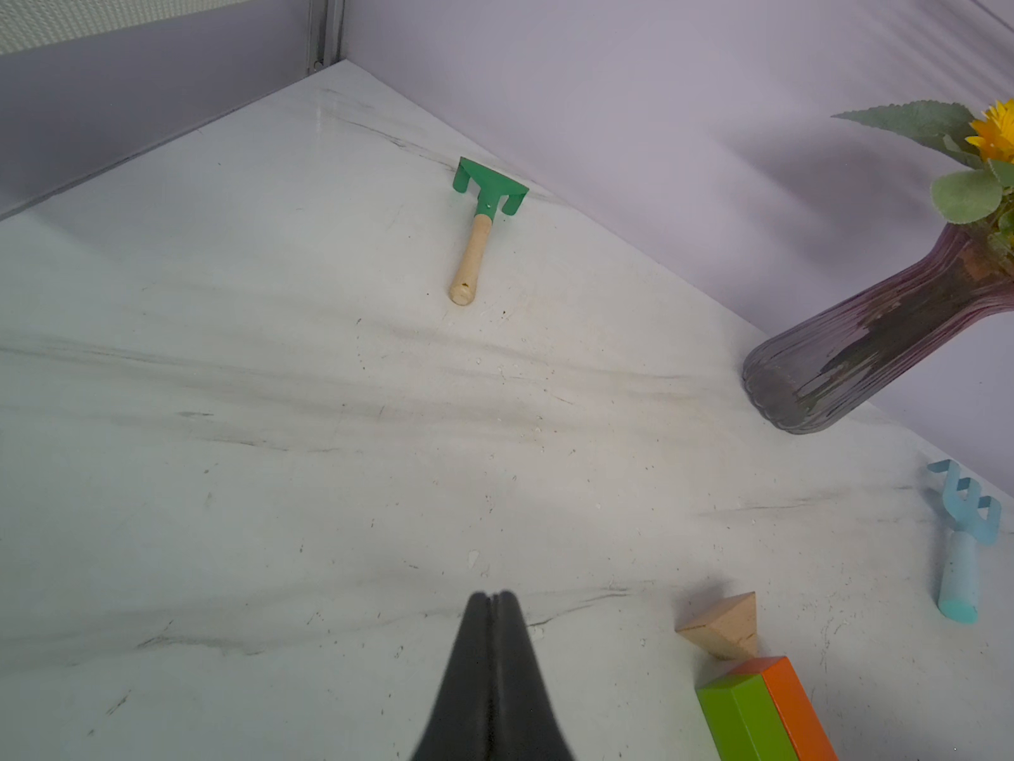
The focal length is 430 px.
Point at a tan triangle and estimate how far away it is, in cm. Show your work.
Position in the image: (724, 622)
Endpoints: (676, 630), (756, 627)
Span in pixels = √((756 − 676)² + (630 − 627)²) = 80 px
Actual span ≈ 5.1 cm
Depth = focal length × actual span ÷ span in pixels = 430 × 5.1 ÷ 80 = 27.4 cm
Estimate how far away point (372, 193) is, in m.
0.401
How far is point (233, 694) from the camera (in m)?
0.192
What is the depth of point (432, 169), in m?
0.457
